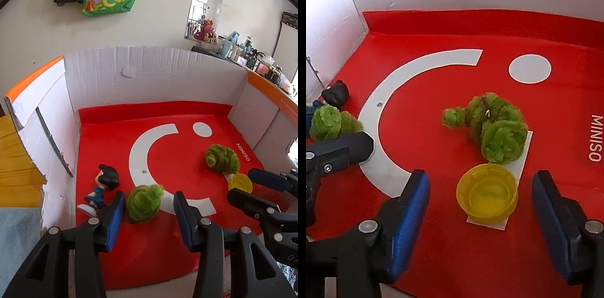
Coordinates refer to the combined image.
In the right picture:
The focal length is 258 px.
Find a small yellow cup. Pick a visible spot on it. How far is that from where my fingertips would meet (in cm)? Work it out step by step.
Where the fingertips would meet: pixel (481, 181), depth ≈ 12.9 cm
Small yellow cup: pixel (486, 192), depth ≈ 12.6 cm
Ahead = object depth - fingertip depth = 12.6 - 12.9 = -0.3 cm
Right of the fingertips ≈ 0.3 cm
Down from the fingertips ≈ 0.5 cm
Total distance = √(ahead² + right² + down²) = √((-0.3)² + 0.3² + 0.5²) = 0.7 cm
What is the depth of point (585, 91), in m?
0.169
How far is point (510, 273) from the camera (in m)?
0.102
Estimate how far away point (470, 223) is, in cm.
12.3
